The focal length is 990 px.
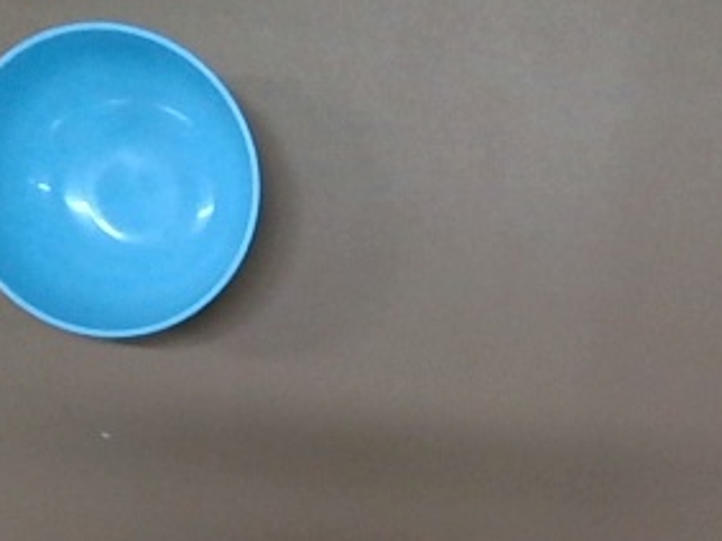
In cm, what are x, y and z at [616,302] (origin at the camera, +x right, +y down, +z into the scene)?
(12.8, 1.6, 48.9)

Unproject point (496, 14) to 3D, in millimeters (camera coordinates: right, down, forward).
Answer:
(65, -121, 489)

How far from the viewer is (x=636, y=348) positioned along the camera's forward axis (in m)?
0.488

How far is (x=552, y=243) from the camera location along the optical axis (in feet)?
1.608

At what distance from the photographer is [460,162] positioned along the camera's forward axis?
492 mm

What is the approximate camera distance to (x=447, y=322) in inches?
19.47

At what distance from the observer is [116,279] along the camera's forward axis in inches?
19.22

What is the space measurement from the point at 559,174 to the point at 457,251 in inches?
2.44

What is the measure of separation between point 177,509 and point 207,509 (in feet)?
0.052

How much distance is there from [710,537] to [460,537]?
5.14 inches

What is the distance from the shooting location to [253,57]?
0.497 meters

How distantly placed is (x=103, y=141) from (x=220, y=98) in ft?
0.234

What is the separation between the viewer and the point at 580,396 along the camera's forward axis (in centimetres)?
49.1

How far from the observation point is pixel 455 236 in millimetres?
493

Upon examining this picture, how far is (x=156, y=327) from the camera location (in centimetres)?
45.7

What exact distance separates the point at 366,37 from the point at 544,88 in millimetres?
89

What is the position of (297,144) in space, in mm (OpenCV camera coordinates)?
(-30, -60, 497)

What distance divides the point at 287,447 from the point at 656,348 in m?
0.194
